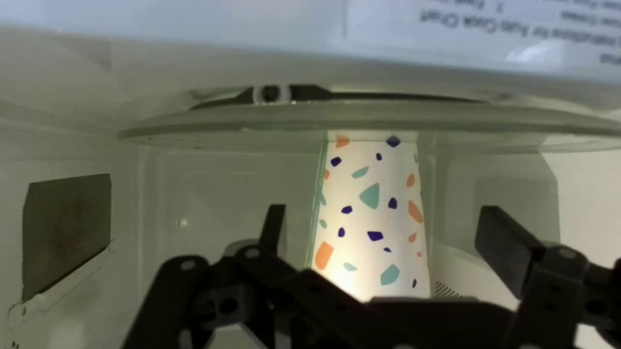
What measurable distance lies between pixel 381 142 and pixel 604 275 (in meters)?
0.111

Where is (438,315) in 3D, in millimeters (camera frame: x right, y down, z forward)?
(32, 35, 90)

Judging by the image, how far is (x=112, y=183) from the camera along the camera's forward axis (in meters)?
0.262

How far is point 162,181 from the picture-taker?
0.359m

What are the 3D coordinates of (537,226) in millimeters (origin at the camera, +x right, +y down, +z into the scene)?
(177, 40, 282)

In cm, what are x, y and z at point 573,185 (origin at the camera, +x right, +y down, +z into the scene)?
(18.5, 0.7, 25.3)

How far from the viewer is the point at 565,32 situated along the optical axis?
89mm

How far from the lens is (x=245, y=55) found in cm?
7.9

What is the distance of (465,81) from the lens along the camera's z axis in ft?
0.311

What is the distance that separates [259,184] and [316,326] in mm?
307

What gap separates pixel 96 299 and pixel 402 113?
23.4 centimetres

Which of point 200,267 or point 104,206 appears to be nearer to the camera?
point 200,267

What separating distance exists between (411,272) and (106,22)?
0.178 meters

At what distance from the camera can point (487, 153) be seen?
33.0 cm

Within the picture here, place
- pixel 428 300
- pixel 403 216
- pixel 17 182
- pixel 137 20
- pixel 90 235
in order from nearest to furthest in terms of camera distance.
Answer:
pixel 137 20 < pixel 428 300 < pixel 17 182 < pixel 403 216 < pixel 90 235

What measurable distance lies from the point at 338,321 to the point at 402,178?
0.129 metres

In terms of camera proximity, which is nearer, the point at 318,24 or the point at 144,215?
the point at 318,24

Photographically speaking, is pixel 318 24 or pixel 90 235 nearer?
pixel 318 24

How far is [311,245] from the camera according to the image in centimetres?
21.6

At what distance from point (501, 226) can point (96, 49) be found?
143 millimetres

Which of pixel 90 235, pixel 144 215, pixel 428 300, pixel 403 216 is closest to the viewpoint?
pixel 428 300

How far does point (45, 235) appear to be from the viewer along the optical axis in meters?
0.172

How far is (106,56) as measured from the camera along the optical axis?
0.268ft
